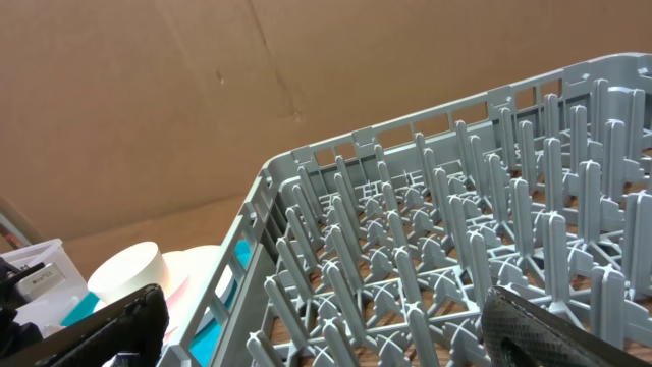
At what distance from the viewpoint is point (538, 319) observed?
0.237 ft

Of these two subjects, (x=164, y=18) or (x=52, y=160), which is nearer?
(x=164, y=18)

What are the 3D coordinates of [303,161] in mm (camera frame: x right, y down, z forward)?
(-30, -31, 496)

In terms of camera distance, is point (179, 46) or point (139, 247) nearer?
point (139, 247)

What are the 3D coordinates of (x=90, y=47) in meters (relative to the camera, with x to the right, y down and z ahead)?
(-0.416, -0.240, 0.584)

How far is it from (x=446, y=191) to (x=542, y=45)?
33.7cm

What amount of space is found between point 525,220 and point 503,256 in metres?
0.042

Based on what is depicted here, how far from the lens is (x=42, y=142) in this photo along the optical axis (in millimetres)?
705

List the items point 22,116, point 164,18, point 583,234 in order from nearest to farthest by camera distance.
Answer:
point 583,234, point 164,18, point 22,116

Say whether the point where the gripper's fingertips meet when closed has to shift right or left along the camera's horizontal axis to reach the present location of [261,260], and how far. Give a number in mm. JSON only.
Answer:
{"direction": "left", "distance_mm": 69}

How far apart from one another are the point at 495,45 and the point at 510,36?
0.075 ft

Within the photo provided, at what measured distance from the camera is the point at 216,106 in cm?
60.8

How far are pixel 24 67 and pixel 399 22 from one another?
0.695 m

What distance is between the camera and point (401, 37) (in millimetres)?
513

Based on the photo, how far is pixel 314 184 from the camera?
51.4cm

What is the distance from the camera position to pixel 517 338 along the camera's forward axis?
0.079m

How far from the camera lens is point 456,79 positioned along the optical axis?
53.0cm

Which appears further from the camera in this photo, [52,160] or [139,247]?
[52,160]

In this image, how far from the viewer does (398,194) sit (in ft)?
1.508

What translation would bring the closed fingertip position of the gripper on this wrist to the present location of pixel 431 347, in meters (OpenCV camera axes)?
(0.066, 0.066, 0.106)

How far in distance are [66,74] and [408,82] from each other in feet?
2.066

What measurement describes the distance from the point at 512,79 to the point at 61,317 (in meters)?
0.765

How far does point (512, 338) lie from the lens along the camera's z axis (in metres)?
0.080

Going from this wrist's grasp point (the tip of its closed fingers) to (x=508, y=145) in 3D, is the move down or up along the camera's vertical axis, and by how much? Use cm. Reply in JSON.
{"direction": "up", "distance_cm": 8.4}

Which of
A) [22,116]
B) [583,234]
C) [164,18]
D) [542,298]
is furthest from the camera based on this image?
[22,116]

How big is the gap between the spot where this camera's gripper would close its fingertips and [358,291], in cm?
23.6

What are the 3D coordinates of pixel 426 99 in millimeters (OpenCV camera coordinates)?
(173, -138, 552)
